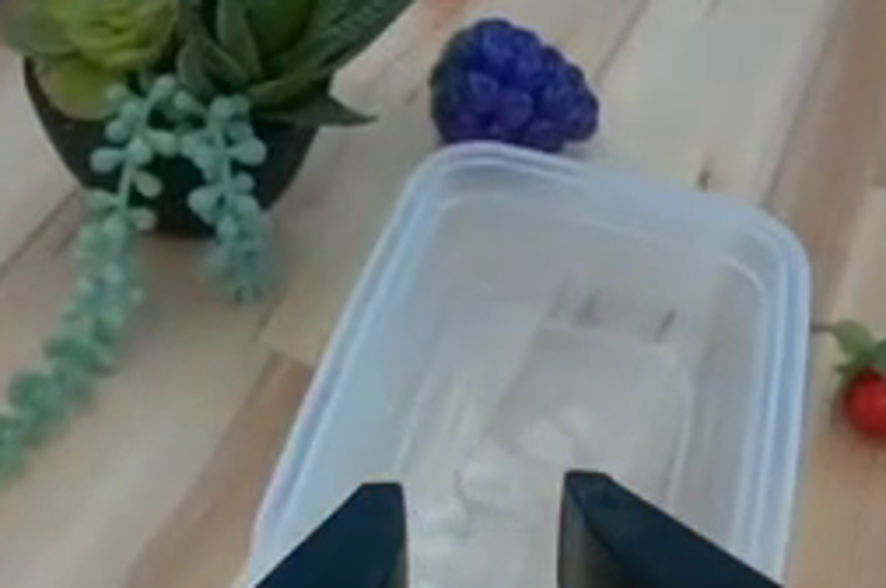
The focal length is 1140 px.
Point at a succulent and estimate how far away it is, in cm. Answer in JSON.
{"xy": [92, 15], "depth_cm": 35.4}
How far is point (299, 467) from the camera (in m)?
0.283
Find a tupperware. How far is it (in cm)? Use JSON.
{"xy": [565, 337], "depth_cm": 37.7}
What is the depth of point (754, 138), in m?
0.449
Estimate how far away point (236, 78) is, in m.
0.341
